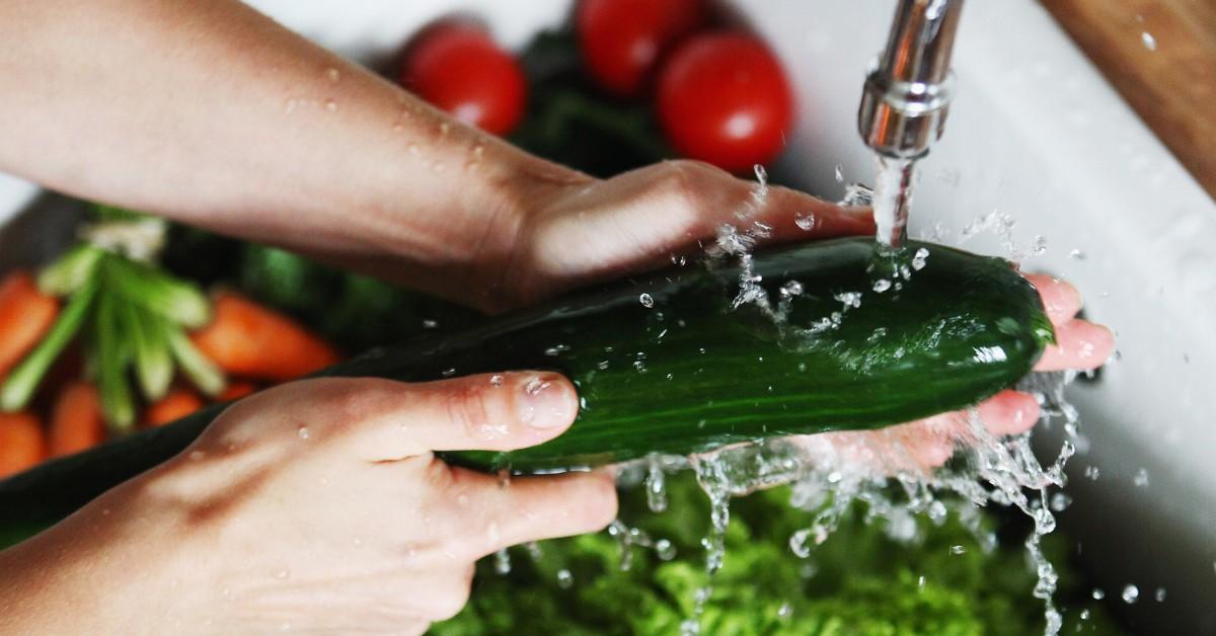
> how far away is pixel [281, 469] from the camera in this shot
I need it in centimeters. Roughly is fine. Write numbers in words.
fifty-one centimetres
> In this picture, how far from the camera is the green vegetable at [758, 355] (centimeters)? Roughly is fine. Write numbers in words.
forty-nine centimetres
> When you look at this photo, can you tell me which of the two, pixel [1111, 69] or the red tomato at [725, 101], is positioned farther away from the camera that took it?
the red tomato at [725, 101]
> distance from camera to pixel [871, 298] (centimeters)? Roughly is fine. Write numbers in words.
forty-nine centimetres
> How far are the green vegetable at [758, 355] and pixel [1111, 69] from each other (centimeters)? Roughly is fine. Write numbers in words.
eighteen centimetres
